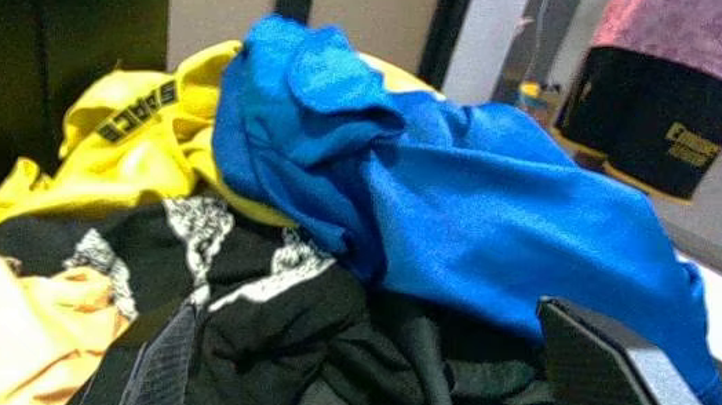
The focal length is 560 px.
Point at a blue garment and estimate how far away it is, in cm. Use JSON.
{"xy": [449, 204], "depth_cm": 27.2}
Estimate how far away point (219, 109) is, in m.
0.320
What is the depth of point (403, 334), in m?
0.278
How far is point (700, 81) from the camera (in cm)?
93.8
